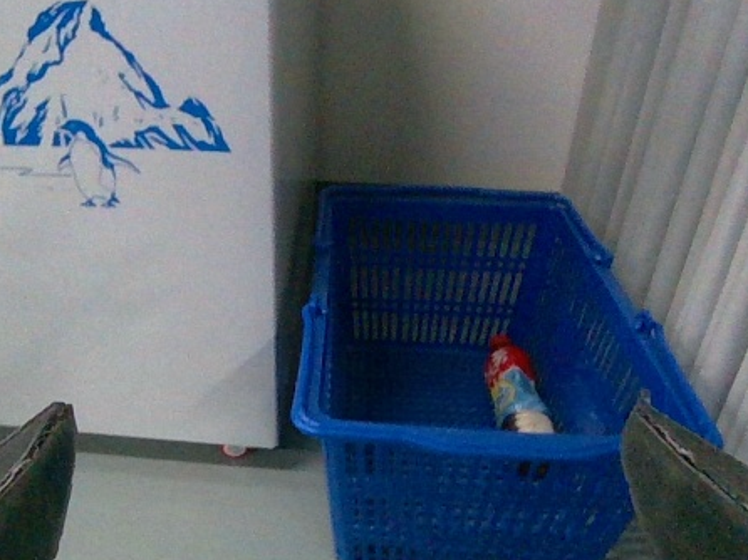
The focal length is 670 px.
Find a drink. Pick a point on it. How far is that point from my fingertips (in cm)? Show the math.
Where the fingertips would meet: pixel (341, 429), depth ≈ 10.0 cm
Drink: pixel (515, 388), depth ≈ 79.8 cm
Ahead = object depth - fingertip depth = 79.8 - 10.0 = 69.8 cm
Right of the fingertips ≈ 26.3 cm
Down from the fingertips ≈ 10.7 cm
Straight-line distance = √(ahead² + right² + down²) = √(69.8² + 26.3² + 10.7²) = 75.4 cm
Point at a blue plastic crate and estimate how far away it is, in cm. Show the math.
Pixel: (473, 492)
Opposite edges: (299, 374), (699, 400)
Size in pixels = √((699 - 299)² + (400 - 374)²) = 401 px
Real size ≈ 32.5 cm
Depth = focal length · real size / size in pixels = 670 · 32.5 / 401 = 54.3 cm
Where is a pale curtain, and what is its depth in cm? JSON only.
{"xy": [725, 121], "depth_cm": 61.2}
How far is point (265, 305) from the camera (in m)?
0.665
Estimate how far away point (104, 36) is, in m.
0.536
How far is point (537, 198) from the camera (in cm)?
85.8
